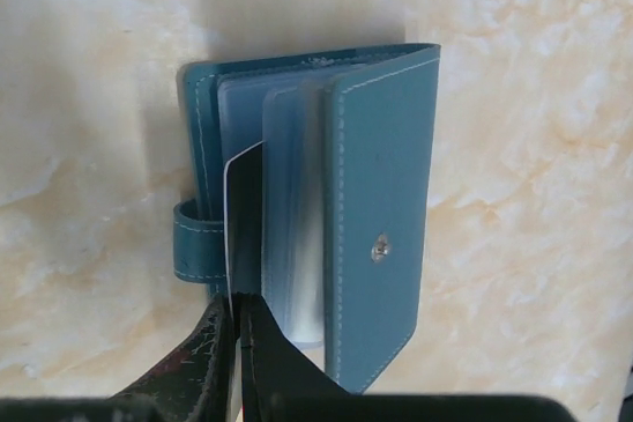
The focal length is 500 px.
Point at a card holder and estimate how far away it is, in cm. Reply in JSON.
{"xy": [327, 111], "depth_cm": 12.6}
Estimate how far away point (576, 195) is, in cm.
23.1
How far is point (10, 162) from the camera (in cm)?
14.1
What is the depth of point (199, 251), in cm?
15.2
